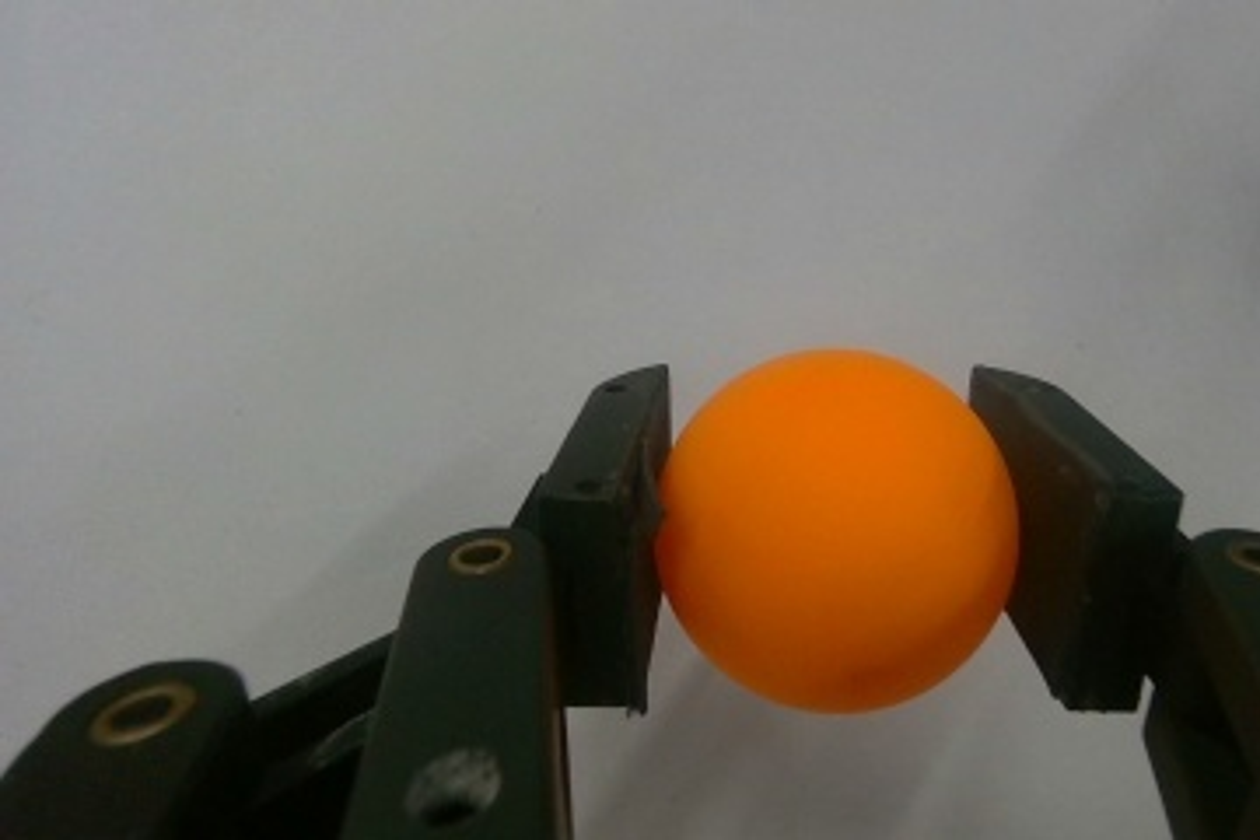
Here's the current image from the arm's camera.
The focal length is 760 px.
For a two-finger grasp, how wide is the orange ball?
About 1.6 inches
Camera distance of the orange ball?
About 3.2 inches
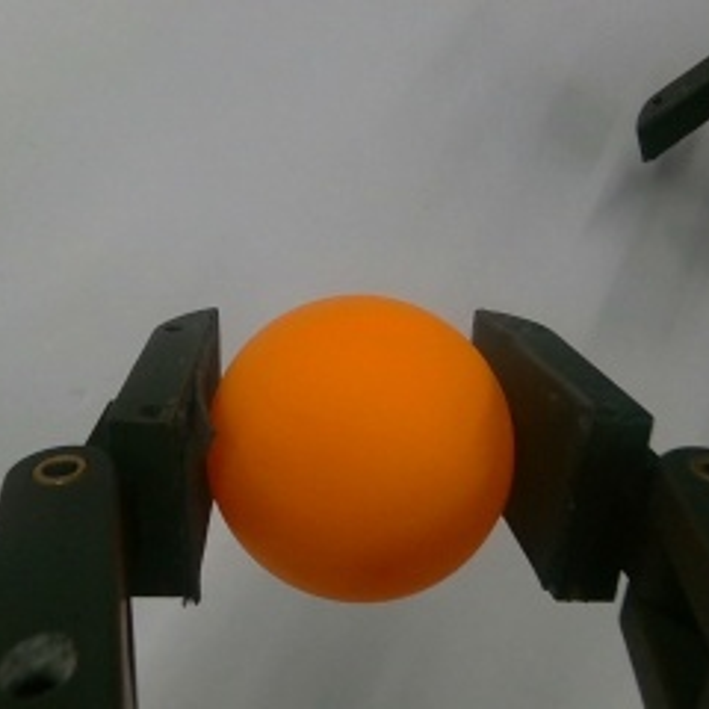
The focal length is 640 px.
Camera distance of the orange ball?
About 3.2 inches
